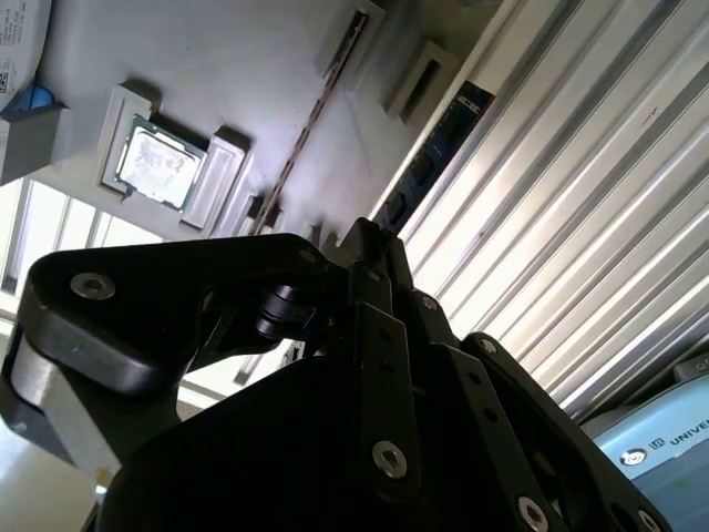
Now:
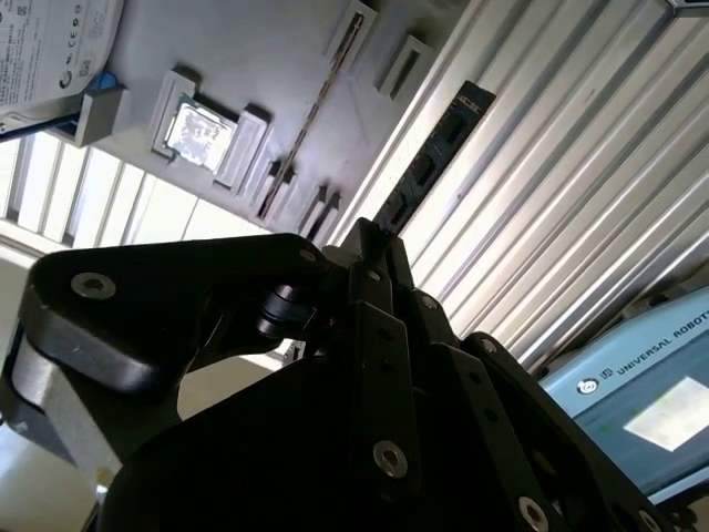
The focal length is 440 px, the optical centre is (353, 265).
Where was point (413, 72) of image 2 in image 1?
[432, 88]
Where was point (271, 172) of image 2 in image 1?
[252, 211]
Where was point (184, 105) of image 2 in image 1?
[138, 130]
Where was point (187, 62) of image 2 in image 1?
[142, 75]
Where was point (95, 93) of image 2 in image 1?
[21, 115]
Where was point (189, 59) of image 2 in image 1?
[145, 71]
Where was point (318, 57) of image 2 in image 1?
[309, 67]
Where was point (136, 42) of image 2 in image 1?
[75, 49]
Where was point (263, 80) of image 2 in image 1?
[239, 97]
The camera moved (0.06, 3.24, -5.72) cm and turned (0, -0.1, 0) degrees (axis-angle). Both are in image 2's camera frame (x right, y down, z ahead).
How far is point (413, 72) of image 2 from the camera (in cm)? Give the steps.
Match in image 1: (432, 88)
Lens distortion: small
Corrected for the turn = (432, 88) rotated by (0, 0.1, 0) degrees = (433, 88)
Shift in x = 433 − 413 = 20 px
Pixels from centre = 433 − 353 = 80 px
Depth = (focal length × move right − pixels from centre × move ahead) / shift = (440 × 0.06 − 80 × (-5.72)) / 20 = (26.4 − (-457.6)) / 20 = 484 / 20 = 24.2 cm
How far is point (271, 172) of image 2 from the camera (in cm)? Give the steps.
Match in image 1: (252, 211)
Lens distortion: small
Corrected for the turn = (252, 211) rotated by (0, 0.1, 0) degrees = (253, 211)
Shift in y = 211 − 172 = 39 px
Pixels from centre = 211 − 265 = -54 px
Depth = (focal length × move down − pixels from centre × move ahead) / shift = (440 × 3.24 − (-54) × (-5.72)) / 39 = (1425.6 − 308.88) / 39 = 1116.72 / 39 = 28.6 cm
